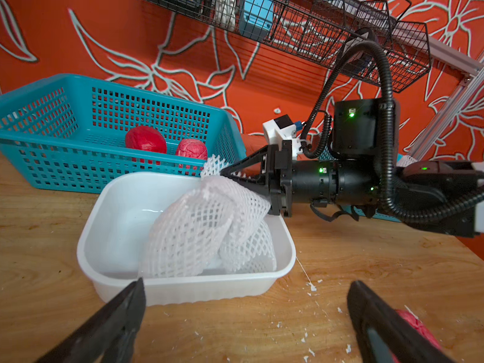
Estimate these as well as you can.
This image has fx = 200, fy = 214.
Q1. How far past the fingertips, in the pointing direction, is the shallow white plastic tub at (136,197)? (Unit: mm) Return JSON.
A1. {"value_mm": 201}

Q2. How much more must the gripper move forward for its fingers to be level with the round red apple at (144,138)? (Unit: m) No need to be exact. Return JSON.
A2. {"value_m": 0.29}

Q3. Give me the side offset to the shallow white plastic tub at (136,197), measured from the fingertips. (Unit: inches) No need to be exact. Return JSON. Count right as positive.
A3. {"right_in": -7}

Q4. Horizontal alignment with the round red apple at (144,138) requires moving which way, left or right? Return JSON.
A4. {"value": "left"}

